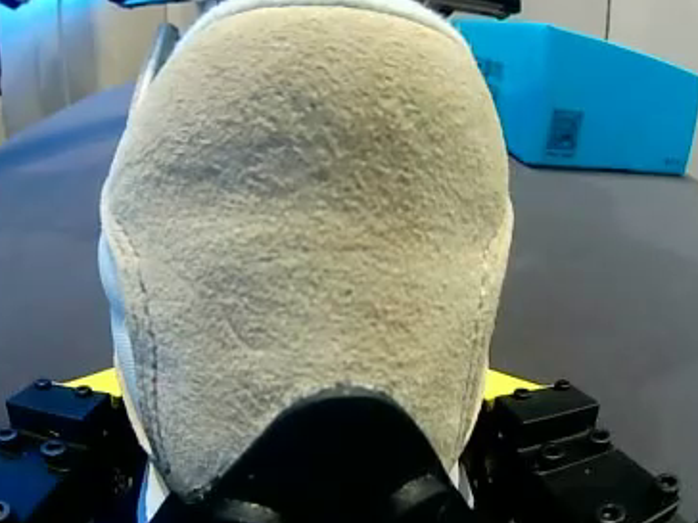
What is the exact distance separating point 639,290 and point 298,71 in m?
0.24

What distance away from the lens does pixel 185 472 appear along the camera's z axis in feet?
0.20

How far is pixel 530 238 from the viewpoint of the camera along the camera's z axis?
0.24 meters

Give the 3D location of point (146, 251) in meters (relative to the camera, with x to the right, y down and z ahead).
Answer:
(-0.032, -0.001, 0.058)

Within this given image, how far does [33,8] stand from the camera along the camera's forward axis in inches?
47.79

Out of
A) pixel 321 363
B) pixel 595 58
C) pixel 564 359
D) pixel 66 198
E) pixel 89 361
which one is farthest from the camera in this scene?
pixel 595 58

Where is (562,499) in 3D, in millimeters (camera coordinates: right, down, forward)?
(36, 40, 52)

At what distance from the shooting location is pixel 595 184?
1.123 feet

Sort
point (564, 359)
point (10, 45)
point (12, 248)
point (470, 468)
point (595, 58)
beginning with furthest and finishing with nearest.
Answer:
point (10, 45), point (595, 58), point (12, 248), point (564, 359), point (470, 468)

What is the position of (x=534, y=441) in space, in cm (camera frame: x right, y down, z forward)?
(3.8, 3.7, 7.1)

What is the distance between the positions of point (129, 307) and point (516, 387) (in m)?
0.09

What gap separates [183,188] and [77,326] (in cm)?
13.8

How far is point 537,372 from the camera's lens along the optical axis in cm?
14.9

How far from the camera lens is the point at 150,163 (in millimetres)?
56

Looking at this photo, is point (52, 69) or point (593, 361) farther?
point (52, 69)

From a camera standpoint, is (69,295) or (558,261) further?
(558,261)

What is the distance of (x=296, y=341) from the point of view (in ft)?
0.19

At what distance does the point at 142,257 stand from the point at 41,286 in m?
0.17

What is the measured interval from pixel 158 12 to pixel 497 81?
5.920 feet

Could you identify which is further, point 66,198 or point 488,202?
point 66,198

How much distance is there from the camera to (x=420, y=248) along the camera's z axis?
0.202 ft

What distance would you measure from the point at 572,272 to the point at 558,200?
0.11 meters

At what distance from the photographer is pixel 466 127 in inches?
2.42
